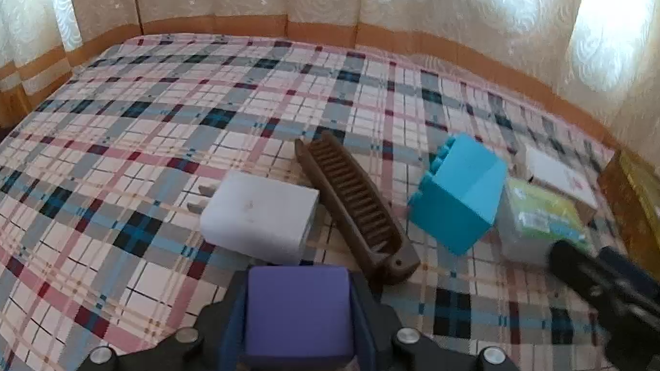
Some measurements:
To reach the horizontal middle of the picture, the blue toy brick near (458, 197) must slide left.
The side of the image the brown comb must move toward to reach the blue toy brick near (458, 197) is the right.
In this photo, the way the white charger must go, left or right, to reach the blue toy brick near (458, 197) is right.
